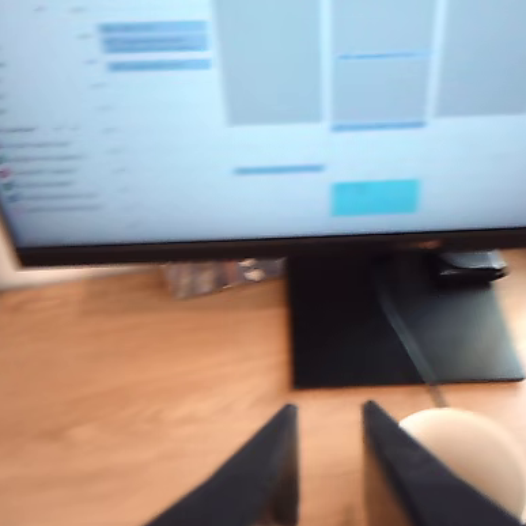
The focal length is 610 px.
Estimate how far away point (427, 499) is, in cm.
8.9
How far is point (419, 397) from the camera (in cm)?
47.9
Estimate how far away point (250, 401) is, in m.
0.483
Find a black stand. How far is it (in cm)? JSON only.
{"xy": [345, 341], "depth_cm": 51.8}
